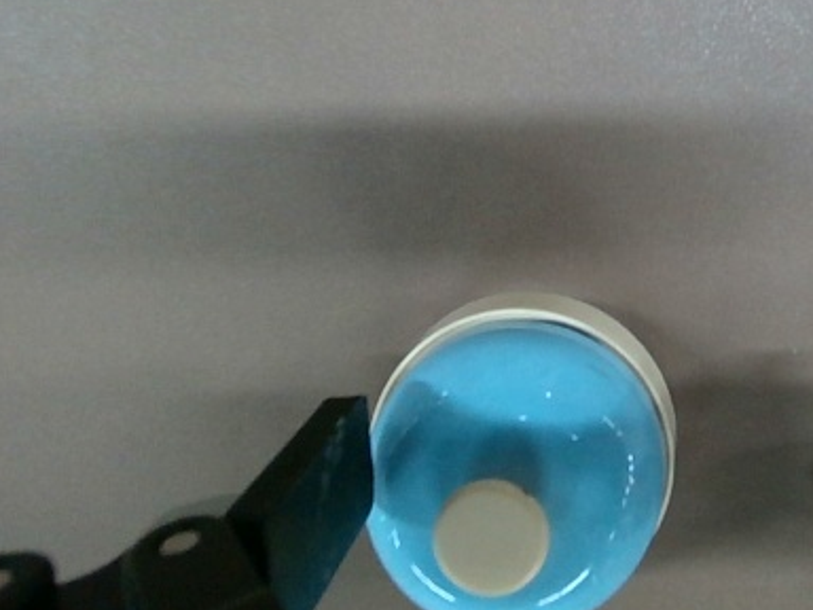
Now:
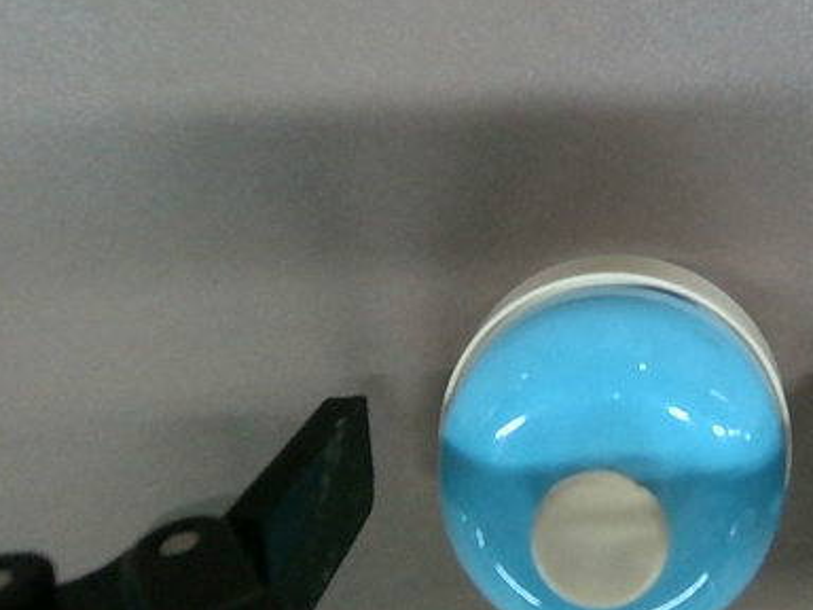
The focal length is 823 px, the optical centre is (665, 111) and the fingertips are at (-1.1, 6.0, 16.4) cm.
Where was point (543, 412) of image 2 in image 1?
[456, 428]
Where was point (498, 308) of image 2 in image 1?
[434, 328]
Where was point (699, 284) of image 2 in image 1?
[604, 322]
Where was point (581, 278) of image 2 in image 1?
[500, 312]
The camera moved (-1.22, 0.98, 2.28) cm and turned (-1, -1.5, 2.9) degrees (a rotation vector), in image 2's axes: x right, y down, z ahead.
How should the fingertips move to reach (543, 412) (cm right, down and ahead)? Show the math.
In image 1: (456, 428)
Lens distortion: small
With the camera's turn undone = (456, 428) rotated by (1, 1.5, -2.9) degrees = (496, 419)
Disparity in x = 496 - 543 = -47 px
Pixels from centre = 496 - 665 = -169 px
Depth = (focal length * move right - pixels from centre * move ahead) / disparity = (823 * (-1.22) - (-169) * 2.28) / (-47) = (-1004.06 - (-385.32)) / (-47) = -618.74 / (-47) = 13.2 cm
Right of the camera = (x - centre x) * depth / focal length = (543 - 665) * 13.2 / 823 = -2.0 cm
Down from the camera = (y - centre y) * depth / focal length = (412 - 111) * 13.2 / 823 = 4.8 cm
From the fingertips = (right, down, depth) - fingertips = (-2.0, 4.8, 13.2) - (-1.1, 6.0, 16.4) = (-0.9, -1.2, -3.2) cm
Is that point where the fingertips would close? maybe
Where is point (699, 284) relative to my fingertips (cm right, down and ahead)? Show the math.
In image 1: (604, 322)
Lens distortion: small
With the camera's turn undone = (604, 322) rotated by (1, 1.5, -2.9) degrees = (636, 309)
Disparity in x = 636 - 699 = -63 px
Pixels from centre = 636 - 665 = -29 px
Depth = (focal length * move right - pixels from centre * move ahead) / disparity = (823 * (-1.22) - (-29) * 2.28) / (-63) = (-1004.06 - (-66.12)) / (-63) = -937.94 / (-63) = 14.9 cm
Right of the camera = (x - centre x) * depth / focal length = (699 - 665) * 14.9 / 823 = 0.6 cm
Down from the camera = (y - centre y) * depth / focal length = (284 - 111) * 14.9 / 823 = 3.1 cm
From the fingertips = (right, down, depth) - fingertips = (0.6, 3.1, 14.9) - (-1.1, 6.0, 16.4) = (1.7, -2.9, -1.5) cm
Is that point where the fingertips would close? no
